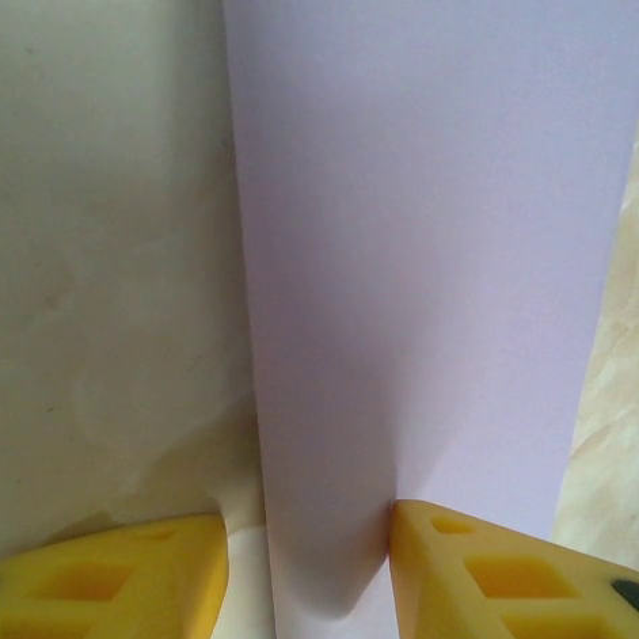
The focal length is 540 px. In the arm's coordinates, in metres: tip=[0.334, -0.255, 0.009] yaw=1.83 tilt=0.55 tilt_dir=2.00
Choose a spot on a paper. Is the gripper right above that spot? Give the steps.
Paper: pixel (433, 149)
Going straight down, the gripper lands at: (298, 524)
Offset right in the image ≈ 0.022 m
Offset up in the image ≈ 0.063 m
Image right, in the arm's axes = (cos(yaw), sin(yaw)) = (cos(1.83), sin(1.83)) = (-0.256, 0.967)
Image up, in the arm's axes = (-sin(yaw), cos(yaw)) = (-0.967, -0.256)
Move = offset right · image right + offset up · image up = 0.022 · (-0.256, 0.967) + 0.063 · (-0.967, -0.256) = (-0.067, 0.005) m
Target = tip + move = (0.334, -0.255) + (-0.067, 0.005) = (0.267, -0.250) m
Distance to move = √((-0.067)² + 0.005²) = 0.067 m
Lined up (within 0.02 m)? 0.067 ≥ 0.02, so no
